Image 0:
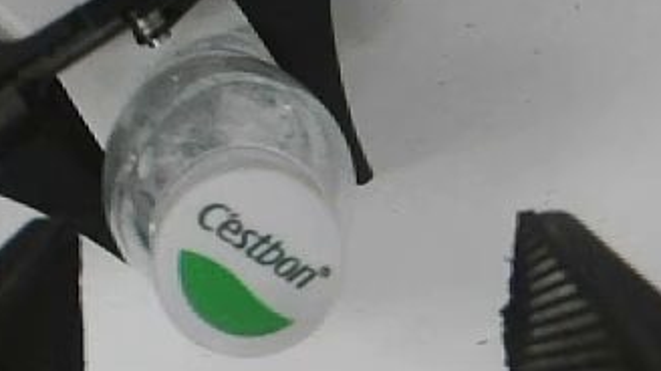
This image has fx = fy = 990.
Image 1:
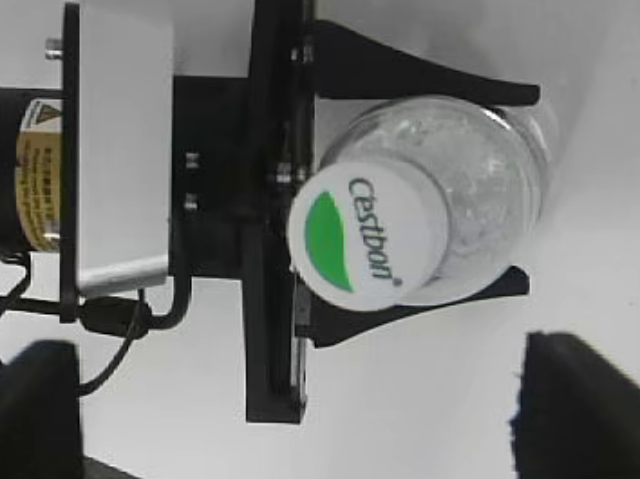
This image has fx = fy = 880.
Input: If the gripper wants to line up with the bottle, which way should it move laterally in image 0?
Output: left
